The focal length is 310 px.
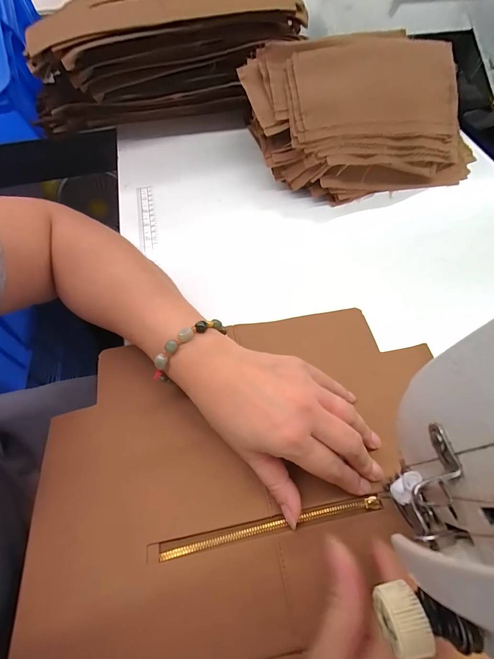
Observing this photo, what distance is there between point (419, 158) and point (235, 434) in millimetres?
417

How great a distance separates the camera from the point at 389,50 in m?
0.373

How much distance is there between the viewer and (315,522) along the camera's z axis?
0.731ft

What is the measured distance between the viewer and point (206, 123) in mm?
491

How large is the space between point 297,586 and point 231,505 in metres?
0.065

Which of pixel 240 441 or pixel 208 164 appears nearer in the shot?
pixel 240 441

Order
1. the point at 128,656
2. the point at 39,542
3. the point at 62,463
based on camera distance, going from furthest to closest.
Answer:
the point at 62,463
the point at 39,542
the point at 128,656

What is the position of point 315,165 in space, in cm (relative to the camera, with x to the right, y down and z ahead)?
(8.5, -20.3, 37.8)

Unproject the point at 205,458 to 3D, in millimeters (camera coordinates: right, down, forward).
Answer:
(-33, 104, 246)

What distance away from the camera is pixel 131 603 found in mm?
200

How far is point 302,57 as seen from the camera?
0.364 m

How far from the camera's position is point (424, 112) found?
1.228 ft

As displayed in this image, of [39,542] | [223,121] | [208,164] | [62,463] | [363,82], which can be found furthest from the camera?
[223,121]

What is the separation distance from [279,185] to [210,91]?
177 millimetres

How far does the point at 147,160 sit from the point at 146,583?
1.636 ft

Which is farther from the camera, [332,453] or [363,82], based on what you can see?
[363,82]

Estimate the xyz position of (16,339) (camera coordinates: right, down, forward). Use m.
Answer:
(-0.473, 0.020, 0.625)

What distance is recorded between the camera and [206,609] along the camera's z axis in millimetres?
200

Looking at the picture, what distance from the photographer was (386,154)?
0.384 metres

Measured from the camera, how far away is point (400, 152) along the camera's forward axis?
1.273ft

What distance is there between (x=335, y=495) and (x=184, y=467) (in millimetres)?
119

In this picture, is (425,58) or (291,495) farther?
(425,58)

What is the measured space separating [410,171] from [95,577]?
533 mm
